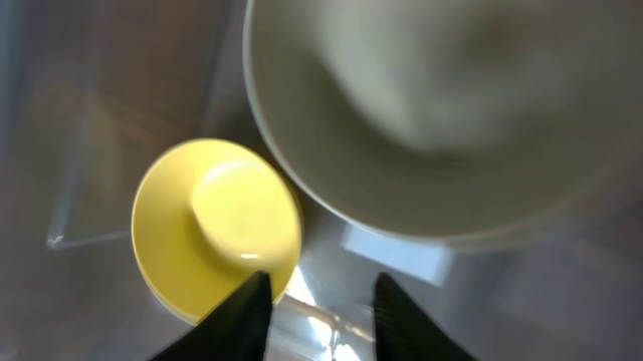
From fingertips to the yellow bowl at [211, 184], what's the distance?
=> 7.2 in
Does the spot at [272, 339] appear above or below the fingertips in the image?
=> below
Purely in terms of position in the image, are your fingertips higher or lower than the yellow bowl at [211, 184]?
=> lower
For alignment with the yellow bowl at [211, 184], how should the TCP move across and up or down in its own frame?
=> left 3.3 in, down 1.5 in
